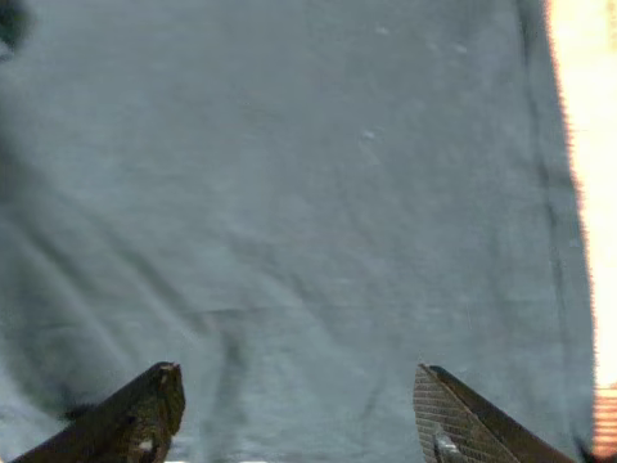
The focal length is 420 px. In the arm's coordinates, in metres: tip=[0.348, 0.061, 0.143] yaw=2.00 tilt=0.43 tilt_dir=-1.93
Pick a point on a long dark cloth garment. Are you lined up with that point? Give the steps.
Long dark cloth garment: pixel (243, 188)
Spot straight below the gripper: (383, 256)
Offset right in the picture ≈ -0.091 m
Offset up in the picture ≈ 0.038 m
Picture right, in the arm's axes = (cos(yaw), sin(yaw)) = (cos(2.00), sin(2.00)) = (-0.416, 0.909)
Picture up, in the arm's axes = (-sin(yaw), cos(yaw)) = (-0.909, -0.416)
Move = offset right × picture right + offset up × picture up = -0.091 × (-0.416, 0.909) + 0.038 × (-0.909, -0.416) = (0.003, -0.099) m
Target = tip + move = (0.348, 0.061) + (0.003, -0.099) = (0.351, -0.038) m
Length of the move = √(0.003² + (-0.099)²) = 0.099 m
Lined up (within 0.02 m)? 0.099 ≥ 0.02, so no
